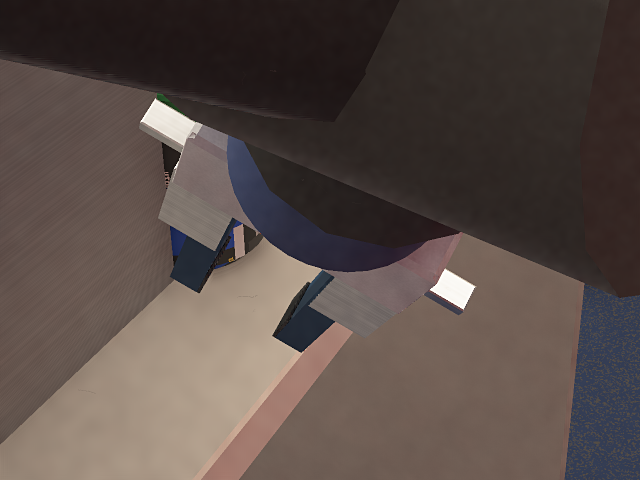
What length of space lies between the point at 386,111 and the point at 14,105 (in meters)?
0.350

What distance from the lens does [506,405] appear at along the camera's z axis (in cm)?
122.3

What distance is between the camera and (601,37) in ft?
0.594

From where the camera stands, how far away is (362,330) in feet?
1.453

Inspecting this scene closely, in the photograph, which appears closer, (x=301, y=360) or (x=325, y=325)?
(x=325, y=325)

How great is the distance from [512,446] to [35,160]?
78.2 centimetres

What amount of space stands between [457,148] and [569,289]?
3.092 ft

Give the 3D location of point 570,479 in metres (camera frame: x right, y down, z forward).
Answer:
(0.331, 0.317, 1.787)

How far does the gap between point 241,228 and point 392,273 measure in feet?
1.074

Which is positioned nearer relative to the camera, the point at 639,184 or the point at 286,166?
the point at 639,184

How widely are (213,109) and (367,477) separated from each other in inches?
44.65

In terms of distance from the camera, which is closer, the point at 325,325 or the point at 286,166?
the point at 286,166

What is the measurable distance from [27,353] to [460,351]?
683 mm

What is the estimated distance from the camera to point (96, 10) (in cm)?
18.9

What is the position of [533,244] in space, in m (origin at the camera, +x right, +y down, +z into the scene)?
(0.034, 0.001, 0.215)

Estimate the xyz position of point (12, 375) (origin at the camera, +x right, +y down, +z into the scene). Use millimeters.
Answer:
(-131, 58, 577)

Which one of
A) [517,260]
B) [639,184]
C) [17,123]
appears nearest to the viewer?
[639,184]

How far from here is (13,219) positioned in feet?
1.810

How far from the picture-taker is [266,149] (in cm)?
25.9

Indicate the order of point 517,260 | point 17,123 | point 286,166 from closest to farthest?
point 286,166 < point 17,123 < point 517,260

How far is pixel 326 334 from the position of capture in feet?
2.153

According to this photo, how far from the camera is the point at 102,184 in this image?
60.4 cm

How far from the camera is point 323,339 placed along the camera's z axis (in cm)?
65.4
